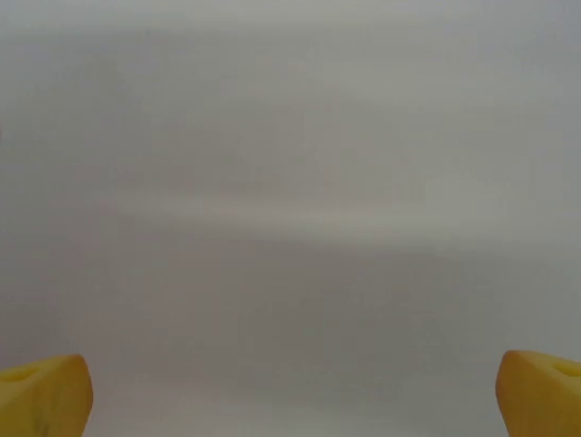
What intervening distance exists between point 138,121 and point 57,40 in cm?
13.6

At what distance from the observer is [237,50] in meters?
0.309

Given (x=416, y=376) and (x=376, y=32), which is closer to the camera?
(x=416, y=376)

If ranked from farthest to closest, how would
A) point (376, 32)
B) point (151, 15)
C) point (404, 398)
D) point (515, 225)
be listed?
point (151, 15), point (376, 32), point (515, 225), point (404, 398)

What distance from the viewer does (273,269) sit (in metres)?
0.222

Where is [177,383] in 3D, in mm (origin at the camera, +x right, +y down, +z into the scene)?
(-54, 79, 200)

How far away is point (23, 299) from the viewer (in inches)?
9.15

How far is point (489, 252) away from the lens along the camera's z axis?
21.0 cm

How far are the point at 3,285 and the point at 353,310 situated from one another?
199 millimetres

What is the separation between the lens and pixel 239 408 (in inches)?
7.51

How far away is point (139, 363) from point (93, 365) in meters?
0.024

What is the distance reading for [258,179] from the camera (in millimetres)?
251

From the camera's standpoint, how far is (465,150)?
241 millimetres

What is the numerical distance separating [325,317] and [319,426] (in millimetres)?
49

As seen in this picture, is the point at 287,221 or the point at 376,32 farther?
the point at 376,32

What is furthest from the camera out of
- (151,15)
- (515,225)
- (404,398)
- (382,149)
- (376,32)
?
(151,15)

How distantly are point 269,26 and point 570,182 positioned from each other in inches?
9.12

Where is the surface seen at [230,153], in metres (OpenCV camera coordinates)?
(-0.038, -0.041, 0.263)

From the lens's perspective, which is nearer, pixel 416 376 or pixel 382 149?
pixel 416 376

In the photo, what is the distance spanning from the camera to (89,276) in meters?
0.234

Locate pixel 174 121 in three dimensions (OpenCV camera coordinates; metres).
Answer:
(-0.078, -0.066, 0.283)

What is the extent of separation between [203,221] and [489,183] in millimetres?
161

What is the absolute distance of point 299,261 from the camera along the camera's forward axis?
222mm
